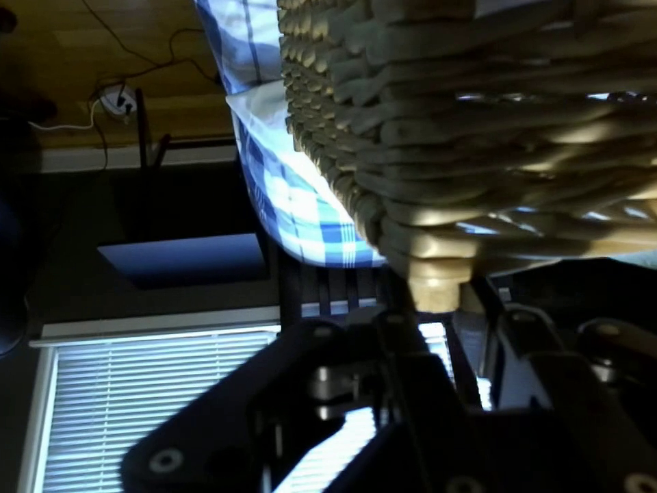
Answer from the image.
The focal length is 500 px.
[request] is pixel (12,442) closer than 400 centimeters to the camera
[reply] Yep.
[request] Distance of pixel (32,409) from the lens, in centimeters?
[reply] 162.3 centimeters.
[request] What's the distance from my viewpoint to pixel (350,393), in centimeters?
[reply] 12.1 centimeters.
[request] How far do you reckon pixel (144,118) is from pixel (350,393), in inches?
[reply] 80.1 inches.
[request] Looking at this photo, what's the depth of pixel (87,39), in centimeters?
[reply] 165.9 centimeters.
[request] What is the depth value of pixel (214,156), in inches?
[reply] 83.0 inches.
